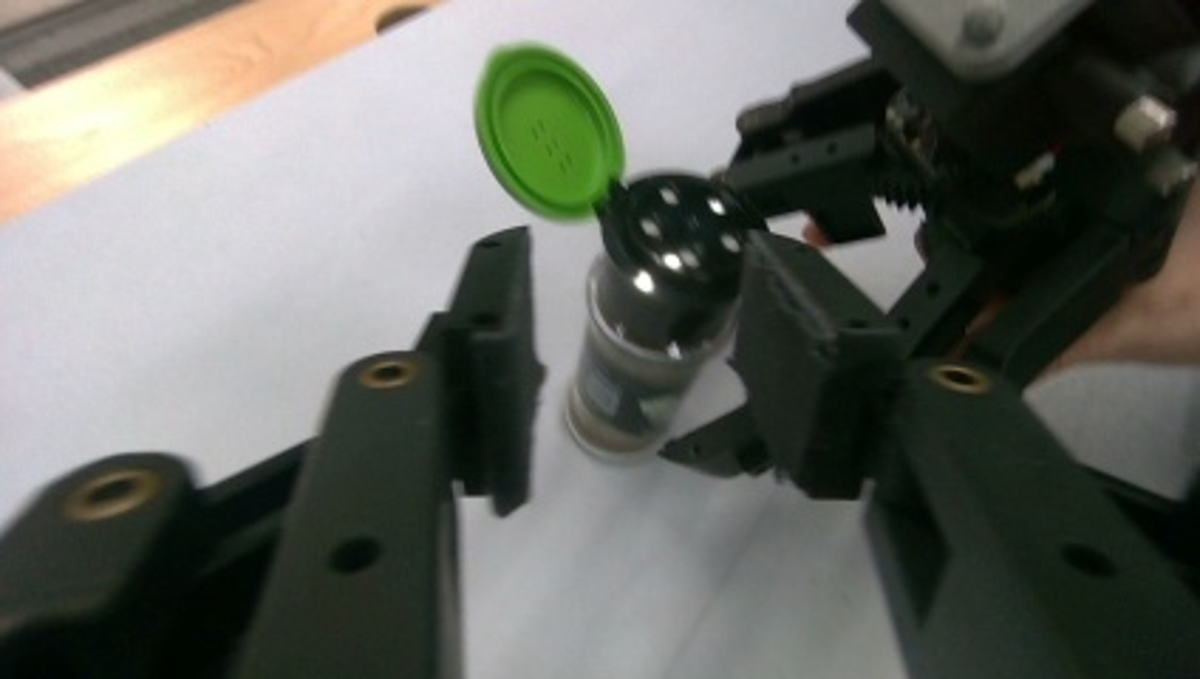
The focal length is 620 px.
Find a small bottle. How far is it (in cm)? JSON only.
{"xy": [663, 275], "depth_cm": 13.5}
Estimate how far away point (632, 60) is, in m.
0.35
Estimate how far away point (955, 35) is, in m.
0.09
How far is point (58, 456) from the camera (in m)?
0.20
